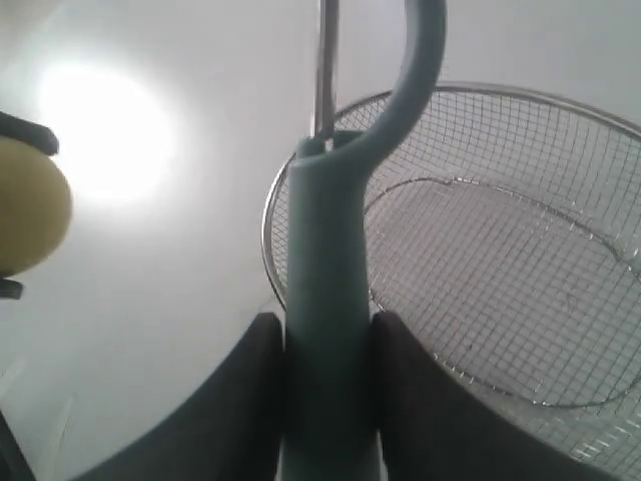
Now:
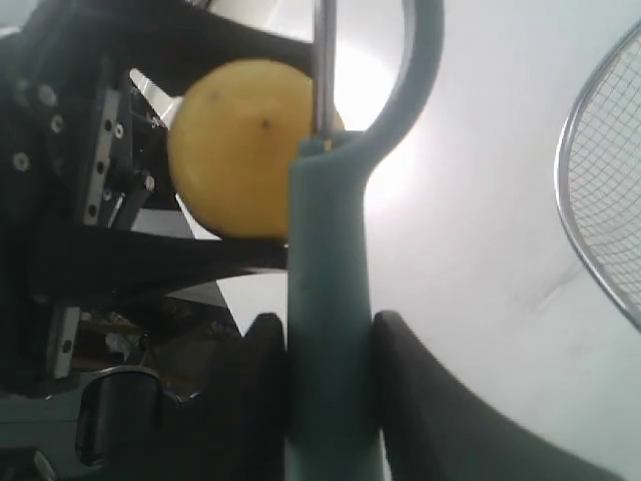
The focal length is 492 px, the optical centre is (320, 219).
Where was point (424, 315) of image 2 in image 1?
[166, 335]
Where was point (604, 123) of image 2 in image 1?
hidden
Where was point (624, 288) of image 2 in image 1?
hidden
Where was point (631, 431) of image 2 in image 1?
hidden
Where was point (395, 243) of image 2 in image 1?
[146, 271]
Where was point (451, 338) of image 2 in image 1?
[186, 354]
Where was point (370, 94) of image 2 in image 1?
[132, 130]
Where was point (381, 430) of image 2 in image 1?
on the gripper
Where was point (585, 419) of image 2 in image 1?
hidden
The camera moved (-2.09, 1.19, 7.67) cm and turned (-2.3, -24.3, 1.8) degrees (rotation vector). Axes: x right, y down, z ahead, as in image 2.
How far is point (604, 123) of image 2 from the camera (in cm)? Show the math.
In image 1: hidden, so can't triangulate
Estimated depth ≈ 32.8 cm
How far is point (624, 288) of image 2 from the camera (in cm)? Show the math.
In image 1: hidden, so can't triangulate
Estimated depth ≈ 28.9 cm
